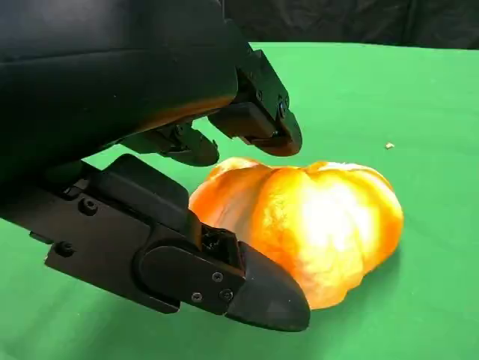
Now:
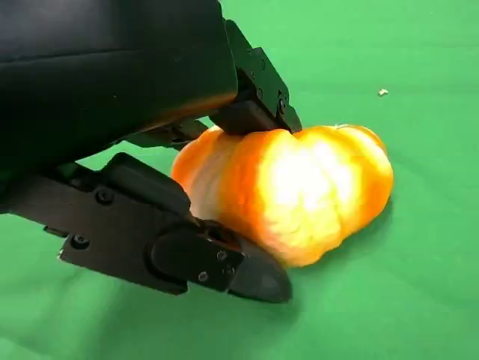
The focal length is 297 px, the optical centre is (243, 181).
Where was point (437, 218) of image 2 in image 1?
[446, 269]
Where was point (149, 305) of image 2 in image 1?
[162, 324]
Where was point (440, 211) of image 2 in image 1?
[448, 263]
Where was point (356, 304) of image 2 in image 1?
[369, 342]
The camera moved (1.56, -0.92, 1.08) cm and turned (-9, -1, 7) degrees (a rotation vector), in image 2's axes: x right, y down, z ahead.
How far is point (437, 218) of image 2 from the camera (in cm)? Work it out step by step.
In image 1: (446, 269)
Lens distortion: small
Corrected for the turn = (446, 269) rotated by (9, 1, -7) degrees = (454, 196)
Parallax in y = 196 - 218 = -22 px
Pixels from centre = 196 - 181 = 15 px
Depth = (focal length × move down - pixels from centre × move ahead) / parallax = (297 × (-0.92) - 15 × 1.08) / (-22) = (-273.24 - 16.2) / (-22) = -289.44 / (-22) = 13.2 cm
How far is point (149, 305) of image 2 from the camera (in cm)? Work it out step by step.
In image 1: (162, 324)
Lens distortion: small
Corrected for the turn = (162, 324) rotated by (9, 1, -7) degrees = (186, 278)
Parallax in x = 186 - 149 = 37 px
Pixels from centre = 186 - 243 = -57 px
Depth = (focal length × move right - pixels from centre × move ahead) / parallax = (297 × 1.56 - (-57) × 1.08) / 37 = (463.32 - (-61.56)) / 37 = 524.88 / 37 = 14.2 cm
